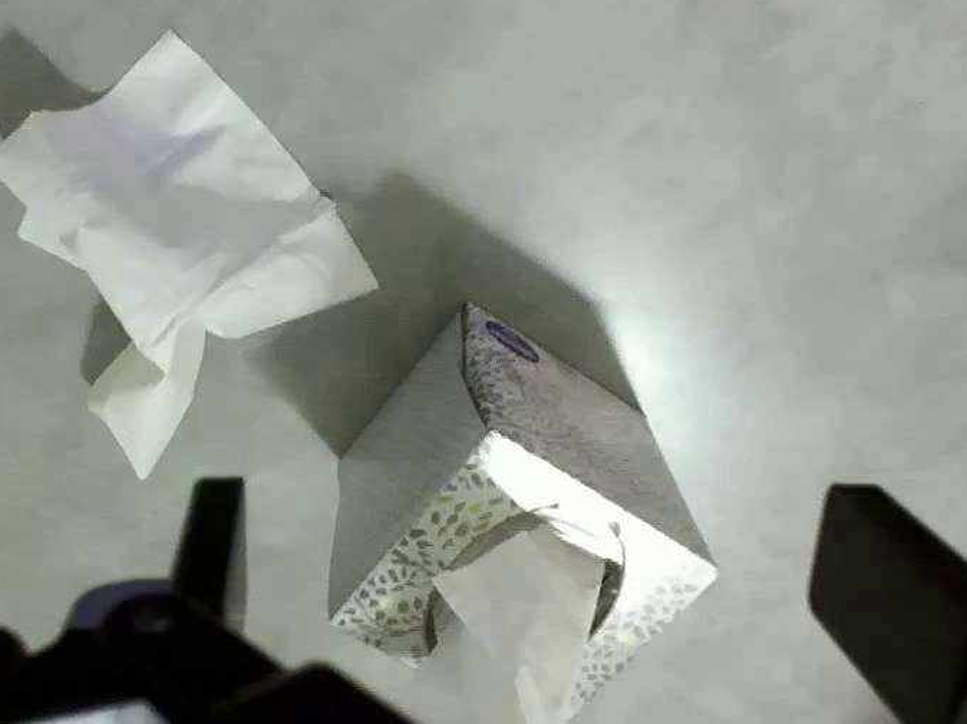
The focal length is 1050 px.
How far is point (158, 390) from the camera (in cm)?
45.4
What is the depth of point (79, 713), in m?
0.11
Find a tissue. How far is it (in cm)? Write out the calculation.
Pixel: (172, 202)
Edges: (49, 112), (233, 337)
Size in pixels = sqrt((233 - 49)^2 + (337 - 112)^2) = 291 px
Actual size ≈ 12.2 cm
Depth = focal length * actual size / size in pixels = 1050 * 12.2 / 291 = 44.0 cm
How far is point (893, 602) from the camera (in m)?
0.14
